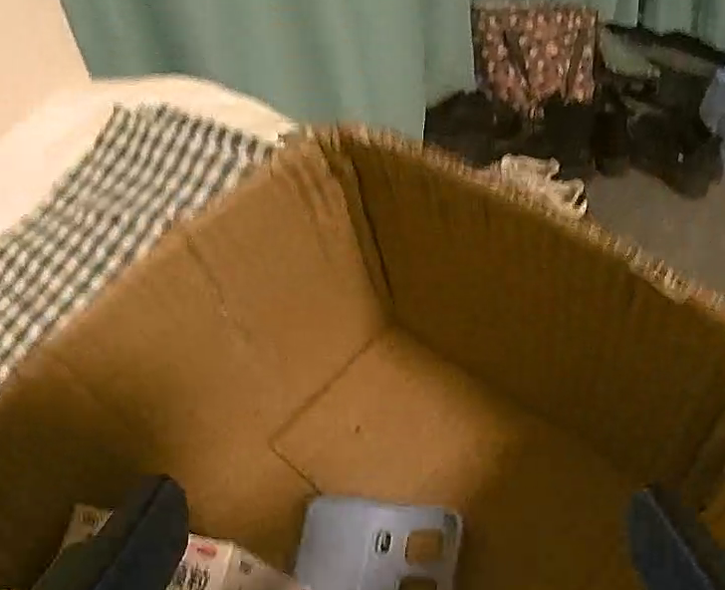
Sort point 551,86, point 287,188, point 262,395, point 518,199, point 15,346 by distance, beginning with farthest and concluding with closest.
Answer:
point 551,86 > point 15,346 > point 262,395 > point 287,188 > point 518,199

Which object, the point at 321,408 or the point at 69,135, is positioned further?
the point at 69,135

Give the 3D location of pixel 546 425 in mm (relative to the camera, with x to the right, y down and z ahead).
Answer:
(88, 62, 281)

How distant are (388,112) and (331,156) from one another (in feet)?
3.024

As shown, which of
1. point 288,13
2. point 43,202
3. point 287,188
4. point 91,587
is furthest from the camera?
point 288,13

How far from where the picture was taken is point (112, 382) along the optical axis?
0.214 m

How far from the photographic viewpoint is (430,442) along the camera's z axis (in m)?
0.293

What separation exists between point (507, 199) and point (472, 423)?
0.456ft

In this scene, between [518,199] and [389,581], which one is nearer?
[518,199]

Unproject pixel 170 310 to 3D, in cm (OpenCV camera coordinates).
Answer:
(-7.1, 0.5, 22.0)

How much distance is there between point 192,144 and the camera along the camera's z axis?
1.524 feet

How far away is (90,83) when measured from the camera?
1.906 feet

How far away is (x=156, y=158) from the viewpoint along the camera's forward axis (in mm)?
468

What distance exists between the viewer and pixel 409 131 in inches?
46.61

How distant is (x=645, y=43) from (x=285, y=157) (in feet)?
5.892

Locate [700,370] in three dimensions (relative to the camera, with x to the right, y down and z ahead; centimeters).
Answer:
(10.4, 2.3, 16.8)

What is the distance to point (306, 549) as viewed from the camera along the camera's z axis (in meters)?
0.252

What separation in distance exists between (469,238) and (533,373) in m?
0.073

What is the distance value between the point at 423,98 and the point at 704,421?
1100mm

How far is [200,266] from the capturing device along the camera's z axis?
221 millimetres

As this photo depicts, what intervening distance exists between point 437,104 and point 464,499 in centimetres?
117.5

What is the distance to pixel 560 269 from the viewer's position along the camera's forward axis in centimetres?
19.5
